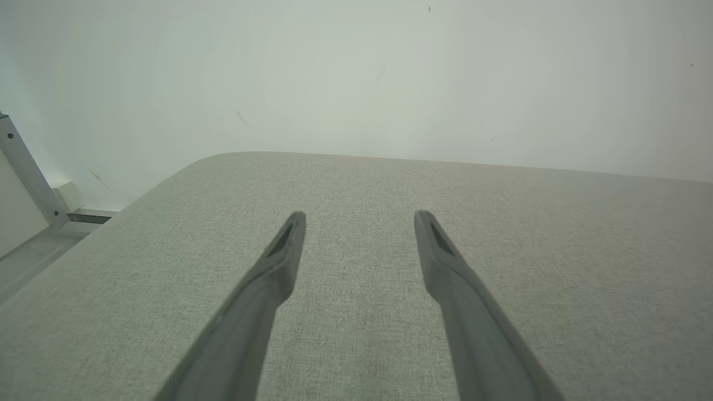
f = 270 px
If you measured straight from the spot at column 445, row 289 to the spot at column 242, row 15 with a ruler, what would you get, in mm? Roughly is fine. Number only. 674
Depth estimate for the spot at column 647, row 345, please. (in mm) Roughly is fine. Number only. 192
Report the point-to-point distance between the spot at column 647, row 345 and the spot at column 150, row 204. (in mm) Roughly is fine. Number only. 527
What is the depth value of the spot at column 499, row 238, in mm? Roughly is fine. Number only. 285
What distance separates the spot at column 150, row 204 from the camera, in mm? Roughly is fine. Number only. 344
Estimate depth: the spot at column 445, row 289. (in mm) Roughly is fine. Number only. 78
